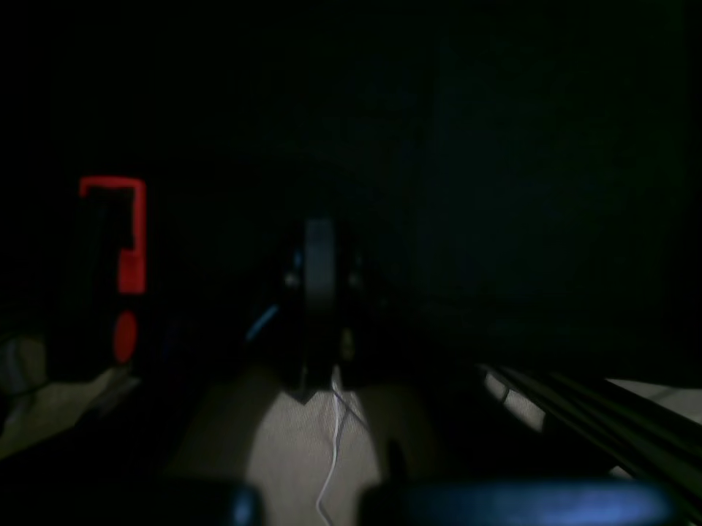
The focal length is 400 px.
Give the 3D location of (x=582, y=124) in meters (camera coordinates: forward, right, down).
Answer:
(0.207, 0.114, -0.069)

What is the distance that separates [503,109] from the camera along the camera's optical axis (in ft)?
0.666

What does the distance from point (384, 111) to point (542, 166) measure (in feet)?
0.274

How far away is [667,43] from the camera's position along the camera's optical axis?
20.9 centimetres

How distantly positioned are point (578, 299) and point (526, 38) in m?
0.132

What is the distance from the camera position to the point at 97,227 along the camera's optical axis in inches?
6.17

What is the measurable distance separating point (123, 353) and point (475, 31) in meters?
0.223

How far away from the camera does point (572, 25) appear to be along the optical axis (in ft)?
0.669

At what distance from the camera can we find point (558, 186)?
0.208 m

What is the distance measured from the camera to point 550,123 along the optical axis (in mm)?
206

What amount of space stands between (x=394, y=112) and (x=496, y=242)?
0.269 feet

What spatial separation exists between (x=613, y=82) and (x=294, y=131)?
159 mm

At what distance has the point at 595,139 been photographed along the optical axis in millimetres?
208

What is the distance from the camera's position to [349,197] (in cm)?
19.7

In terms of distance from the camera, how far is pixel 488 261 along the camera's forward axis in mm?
206

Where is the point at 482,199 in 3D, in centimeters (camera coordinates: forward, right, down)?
(20.4, 6.5, -3.2)

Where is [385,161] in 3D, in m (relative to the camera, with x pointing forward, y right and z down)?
(0.198, 0.016, -0.050)

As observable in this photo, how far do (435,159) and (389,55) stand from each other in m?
0.055
